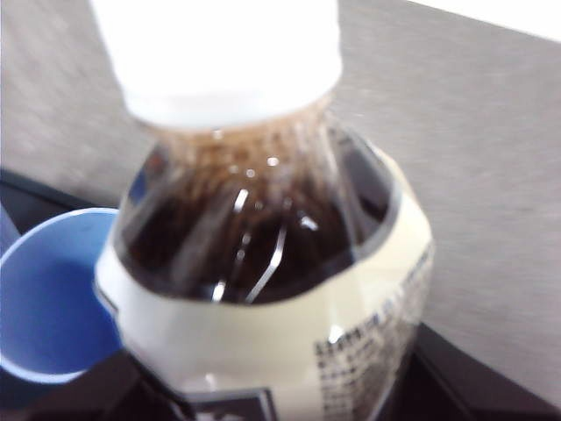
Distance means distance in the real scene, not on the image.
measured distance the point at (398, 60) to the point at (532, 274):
10.8 inches
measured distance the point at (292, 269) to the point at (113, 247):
2.8 inches
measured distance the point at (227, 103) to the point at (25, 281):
5.3 inches
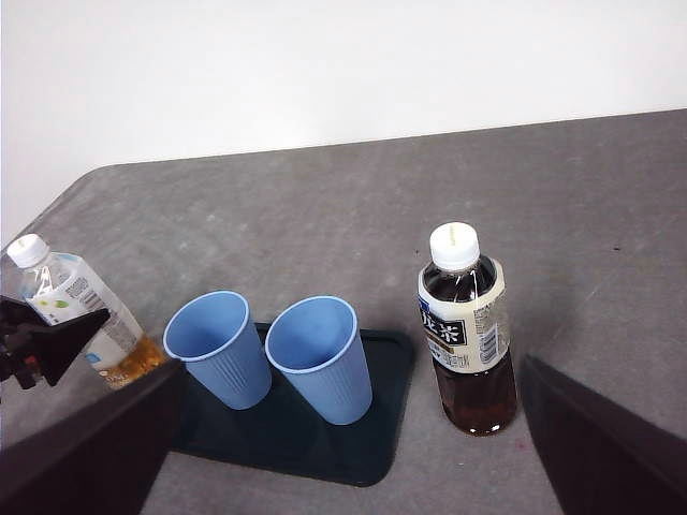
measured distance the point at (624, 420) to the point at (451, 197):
23.8 inches
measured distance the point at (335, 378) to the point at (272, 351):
2.4 inches
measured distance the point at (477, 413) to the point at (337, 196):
16.9 inches
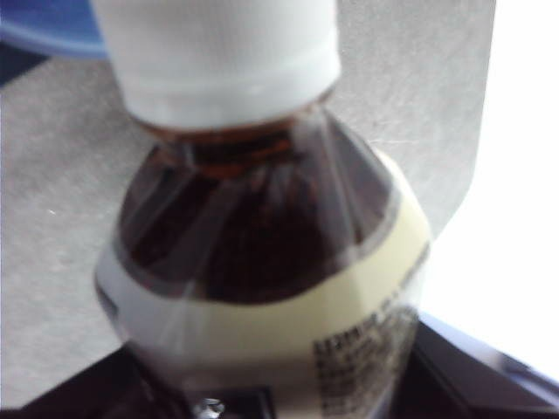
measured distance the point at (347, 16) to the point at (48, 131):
9.4 inches
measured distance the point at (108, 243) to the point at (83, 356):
3.0 inches
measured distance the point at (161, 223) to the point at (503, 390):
2.6 inches
